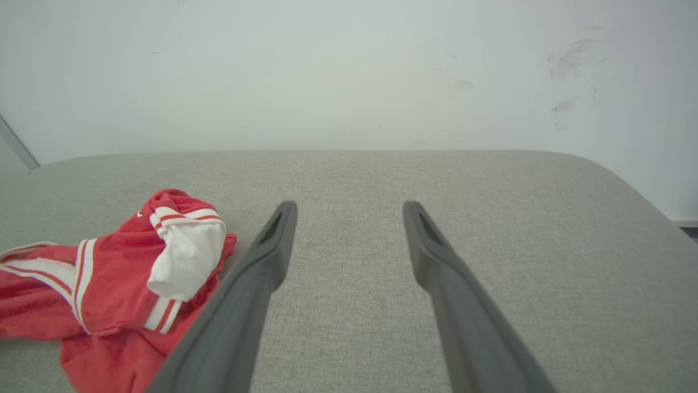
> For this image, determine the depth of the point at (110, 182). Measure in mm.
423 millimeters
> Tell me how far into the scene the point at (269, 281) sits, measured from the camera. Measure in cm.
8.2 centimeters
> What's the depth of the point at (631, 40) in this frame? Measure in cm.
45.3 centimeters
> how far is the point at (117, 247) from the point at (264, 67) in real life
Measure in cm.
46.6 centimeters
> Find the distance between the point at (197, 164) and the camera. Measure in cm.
45.4 centimeters
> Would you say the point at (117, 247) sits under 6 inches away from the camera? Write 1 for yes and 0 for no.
0
